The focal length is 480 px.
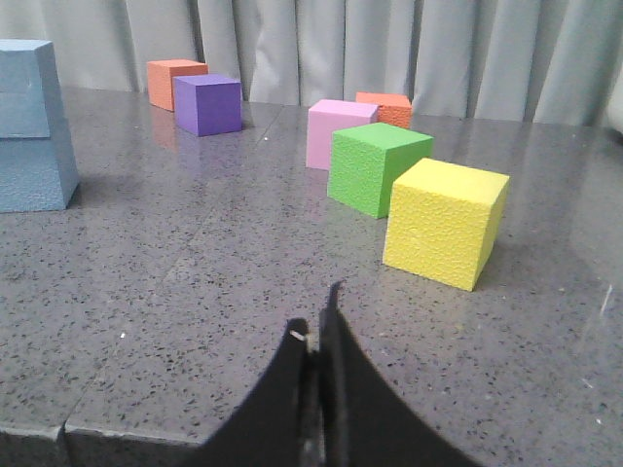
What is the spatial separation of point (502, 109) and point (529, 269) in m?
0.475

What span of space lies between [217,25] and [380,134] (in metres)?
0.431

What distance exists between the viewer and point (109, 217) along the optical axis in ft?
1.203

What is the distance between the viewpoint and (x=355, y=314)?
0.890 ft

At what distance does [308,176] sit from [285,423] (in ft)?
1.338

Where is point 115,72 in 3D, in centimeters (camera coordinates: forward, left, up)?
(76.9, 30.8, 23.8)

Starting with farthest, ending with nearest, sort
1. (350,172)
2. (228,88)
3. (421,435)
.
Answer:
(228,88) → (350,172) → (421,435)

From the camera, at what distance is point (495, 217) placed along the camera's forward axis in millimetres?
305

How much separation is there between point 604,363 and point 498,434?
0.282 feet

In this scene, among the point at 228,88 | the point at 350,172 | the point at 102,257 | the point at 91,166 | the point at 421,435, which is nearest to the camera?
the point at 421,435

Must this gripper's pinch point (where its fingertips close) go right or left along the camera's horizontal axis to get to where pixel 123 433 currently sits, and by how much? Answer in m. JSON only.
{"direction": "left", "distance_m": 0.077}

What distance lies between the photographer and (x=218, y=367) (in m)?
0.229

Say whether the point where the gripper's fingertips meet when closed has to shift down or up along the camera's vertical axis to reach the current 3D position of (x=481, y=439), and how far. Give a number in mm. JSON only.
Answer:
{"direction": "down", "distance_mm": 58}

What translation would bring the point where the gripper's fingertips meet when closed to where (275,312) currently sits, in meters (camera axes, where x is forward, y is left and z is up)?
(0.153, 0.021, -0.019)

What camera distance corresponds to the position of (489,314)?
0.279 m

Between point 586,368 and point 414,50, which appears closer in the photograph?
point 586,368

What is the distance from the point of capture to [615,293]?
30.7 cm

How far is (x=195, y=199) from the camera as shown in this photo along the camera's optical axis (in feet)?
1.324

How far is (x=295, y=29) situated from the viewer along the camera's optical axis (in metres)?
0.720

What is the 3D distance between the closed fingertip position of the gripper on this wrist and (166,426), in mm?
113

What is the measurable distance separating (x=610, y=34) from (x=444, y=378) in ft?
2.174

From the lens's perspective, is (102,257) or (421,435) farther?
(102,257)

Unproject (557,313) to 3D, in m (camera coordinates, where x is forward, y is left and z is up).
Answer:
(0.284, -0.146, -0.054)

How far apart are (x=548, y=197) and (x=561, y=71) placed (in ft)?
1.119

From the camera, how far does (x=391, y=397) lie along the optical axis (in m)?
0.079

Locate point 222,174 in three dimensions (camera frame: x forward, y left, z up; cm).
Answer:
(46.2, 8.3, 4.6)

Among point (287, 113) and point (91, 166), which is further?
point (287, 113)
